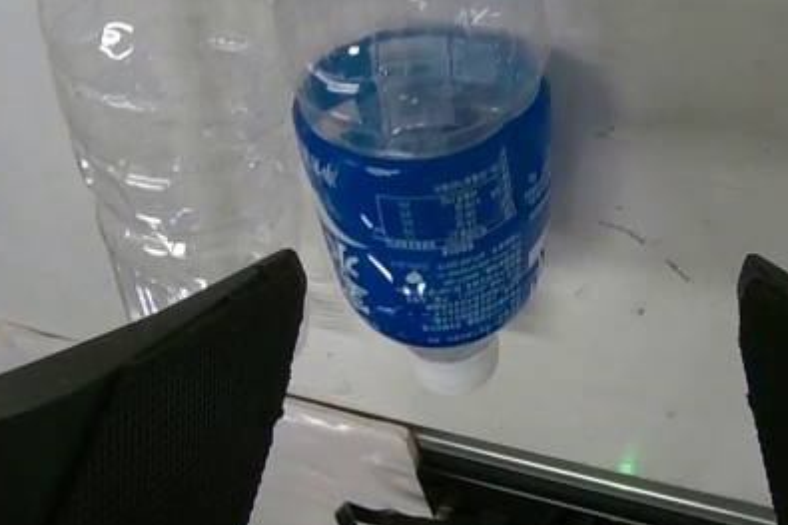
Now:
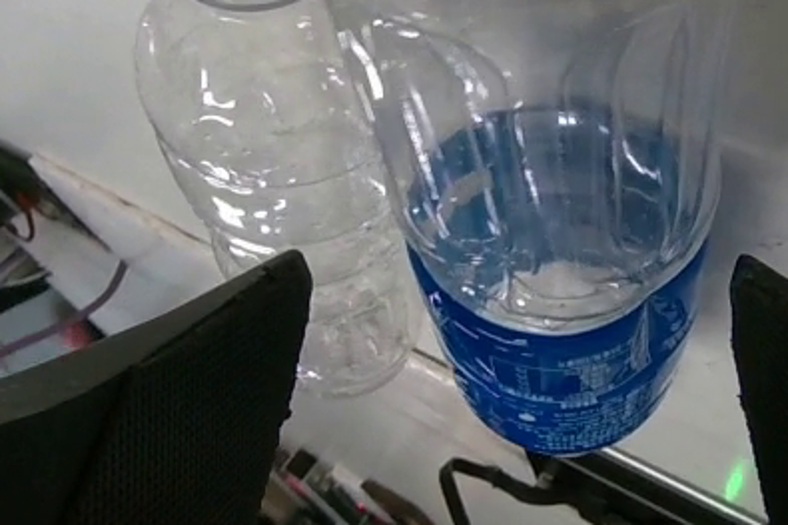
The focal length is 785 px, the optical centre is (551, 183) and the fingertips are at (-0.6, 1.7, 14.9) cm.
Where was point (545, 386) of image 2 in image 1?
[426, 222]
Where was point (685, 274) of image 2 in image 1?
[534, 122]
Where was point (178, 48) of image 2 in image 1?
out of view
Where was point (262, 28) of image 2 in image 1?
out of view
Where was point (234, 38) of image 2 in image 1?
out of view
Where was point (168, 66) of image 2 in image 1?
out of view
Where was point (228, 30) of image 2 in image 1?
out of view
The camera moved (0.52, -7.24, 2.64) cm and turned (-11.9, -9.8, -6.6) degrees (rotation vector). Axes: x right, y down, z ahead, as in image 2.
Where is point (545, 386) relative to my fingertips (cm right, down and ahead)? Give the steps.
Same point in image 1: (426, 222)
Lens distortion: small
Corrected for the turn = (426, 222) rotated by (11.9, 9.8, 6.6) degrees = (567, 51)
Shift in y = 51 - 386 = -335 px
Pixels from centre = 51 - 183 = -132 px
Depth = (focal length * move down - pixels from centre * move ahead) / shift = (785 * (-7.24) - (-132) * 2.64) / (-335) = (-5683.4 - (-348.48)) / (-335) = -5334.92 / (-335) = 15.9 cm
Right of the camera = (x - centre x) * depth / focal length = (545 - 551) * 15.9 / 785 = -0.1 cm
Down from the camera = (y - centre y) * depth / focal length = (386 - 183) * 15.9 / 785 = 4.1 cm
From the fingertips = (right, down, depth) - fingertips = (-0.1, 4.1, 15.9) - (-0.6, 1.7, 14.9) = (0.5, 2.4, 1.0) cm
Would the fingertips close on that exact spot? no
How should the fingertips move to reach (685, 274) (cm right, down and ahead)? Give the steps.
Same point in image 1: (534, 122)
Lens distortion: small
Corrected for the turn = (534, 122) rotated by (11.9, 9.8, 6.6) degrees = (689, -43)
Shift in y = -43 - 274 = -317 px
Pixels from centre = -43 - 183 = -226 px
Depth = (focal length * move down - pixels from centre * move ahead) / shift = (785 * (-7.24) - (-226) * 2.64) / (-317) = (-5683.4 - (-596.64)) / (-317) = -5086.76 / (-317) = 16.0 cm
Right of the camera = (x - centre x) * depth / focal length = (685 - 551) * 16.0 / 785 = 2.7 cm
Down from the camera = (y - centre y) * depth / focal length = (274 - 183) * 16.0 / 785 = 1.9 cm
From the fingertips = (right, down, depth) - fingertips = (2.7, 1.9, 16.0) - (-0.6, 1.7, 14.9) = (3.3, 0.2, 1.1) cm
Would the fingertips close on that exact spot? maybe
